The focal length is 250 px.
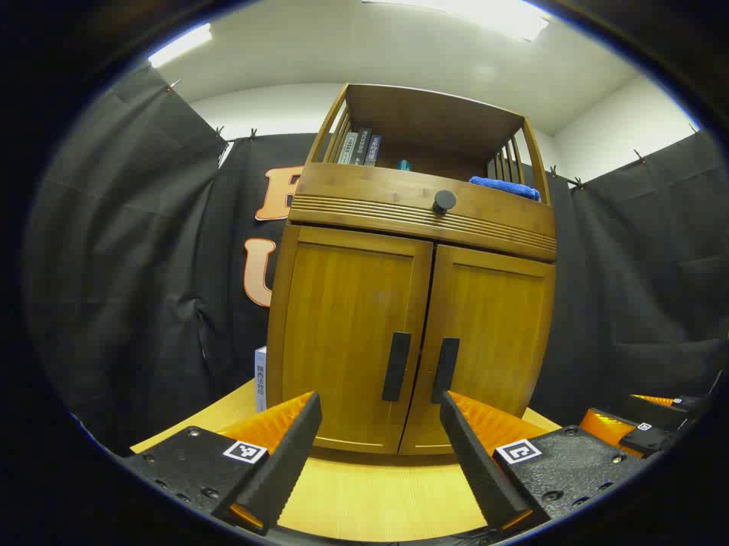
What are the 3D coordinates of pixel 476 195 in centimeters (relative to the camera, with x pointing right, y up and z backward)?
(22.0, 17.9, -42.5)

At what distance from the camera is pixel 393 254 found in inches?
16.61

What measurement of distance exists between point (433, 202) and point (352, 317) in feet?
0.910

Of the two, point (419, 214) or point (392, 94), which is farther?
point (392, 94)

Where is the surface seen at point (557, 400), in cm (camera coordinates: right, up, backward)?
(98.0, -75.3, -78.8)

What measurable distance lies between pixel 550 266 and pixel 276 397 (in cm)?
63.0

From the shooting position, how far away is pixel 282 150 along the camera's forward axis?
1.049 meters

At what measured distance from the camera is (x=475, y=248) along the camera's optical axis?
0.419 m

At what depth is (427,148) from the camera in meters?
0.820

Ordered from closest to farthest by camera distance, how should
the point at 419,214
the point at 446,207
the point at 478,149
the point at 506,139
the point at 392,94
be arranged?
the point at 446,207 → the point at 419,214 → the point at 392,94 → the point at 506,139 → the point at 478,149

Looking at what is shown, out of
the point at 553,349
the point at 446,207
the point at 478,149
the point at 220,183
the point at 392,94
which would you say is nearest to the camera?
the point at 446,207

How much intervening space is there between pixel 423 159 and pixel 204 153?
107.1cm

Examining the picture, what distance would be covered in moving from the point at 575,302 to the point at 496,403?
87.6 centimetres

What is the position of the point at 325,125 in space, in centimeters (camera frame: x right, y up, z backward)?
(-10.3, 40.9, -48.7)

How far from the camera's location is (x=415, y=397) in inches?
15.60

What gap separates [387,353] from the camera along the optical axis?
16.00 inches

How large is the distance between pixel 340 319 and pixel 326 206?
0.235 meters

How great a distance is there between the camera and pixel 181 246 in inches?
33.72

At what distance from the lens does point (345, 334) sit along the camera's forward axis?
0.412 meters

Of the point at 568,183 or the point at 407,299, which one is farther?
the point at 568,183

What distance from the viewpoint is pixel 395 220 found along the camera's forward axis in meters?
0.426

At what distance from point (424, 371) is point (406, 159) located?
0.832 m

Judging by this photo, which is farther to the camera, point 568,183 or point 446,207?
point 568,183
